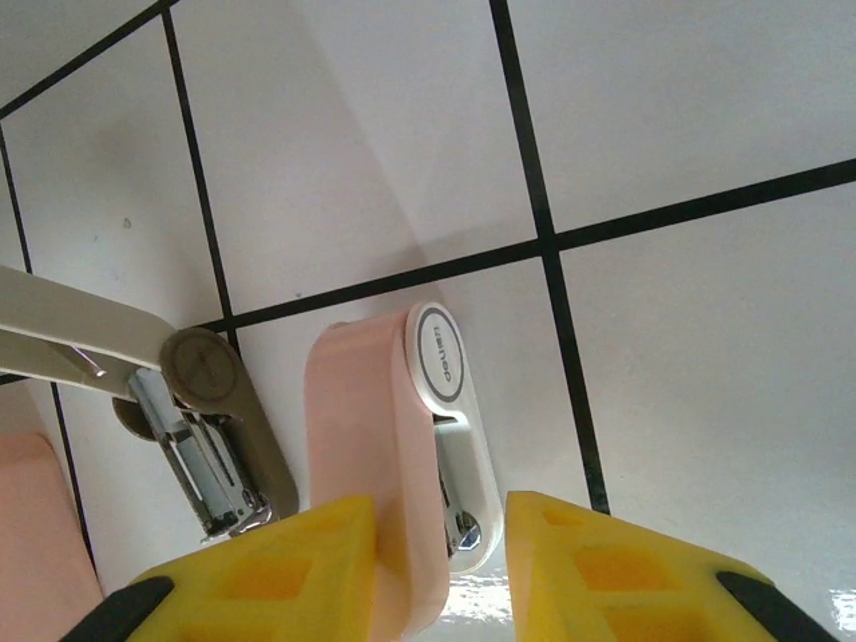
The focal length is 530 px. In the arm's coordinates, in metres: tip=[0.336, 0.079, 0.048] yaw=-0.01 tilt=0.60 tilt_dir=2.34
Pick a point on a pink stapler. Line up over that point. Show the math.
Pink stapler: pixel (393, 420)
Going straight down, the gripper lands at: (456, 506)
Gap right in the picture ≈ -0.011 m
Gap up in the picture ≈ 0.017 m
Picture right, in the arm's axes = (cos(yaw), sin(yaw)) = (cos(-0.01), sin(-0.01)) = (1.000, -0.010)
Picture up, in the arm's axes = (-sin(yaw), cos(yaw)) = (0.010, 1.000)
Move = gap right * picture right + gap up * picture up = -0.011 * (1.000, -0.010) + 0.017 * (0.010, 1.000) = (-0.011, 0.017) m
Target = tip + move = (0.336, 0.079) + (-0.011, 0.017) = (0.325, 0.096) m
Length of the move = sqrt((-0.011)^2 + 0.017^2) = 0.02025 m
Lined up before moving (within 0.02 m)? 0.02025 >= 0.02, so no
